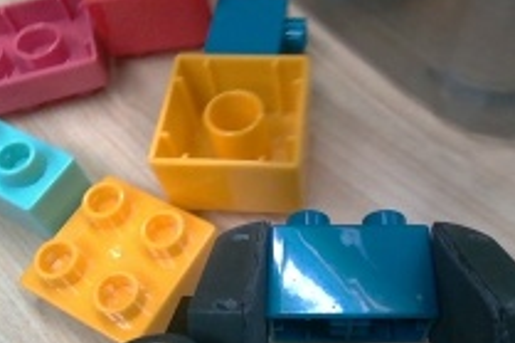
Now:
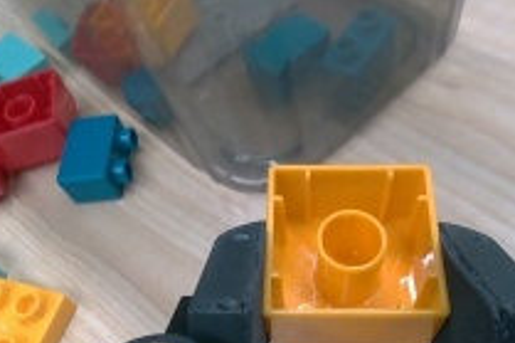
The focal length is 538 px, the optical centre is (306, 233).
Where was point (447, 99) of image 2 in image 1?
out of view
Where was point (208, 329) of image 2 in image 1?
on the gripper
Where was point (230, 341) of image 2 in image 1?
on the gripper
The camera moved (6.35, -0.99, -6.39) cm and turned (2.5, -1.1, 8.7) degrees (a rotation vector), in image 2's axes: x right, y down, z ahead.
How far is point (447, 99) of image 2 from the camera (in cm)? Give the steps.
Match in image 1: out of view, so can't triangulate
Estimated depth ≈ 21.2 cm
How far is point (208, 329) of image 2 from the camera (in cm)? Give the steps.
Match in image 1: it moves with the camera, so can't triangulate
Estimated depth ≈ 7.3 cm
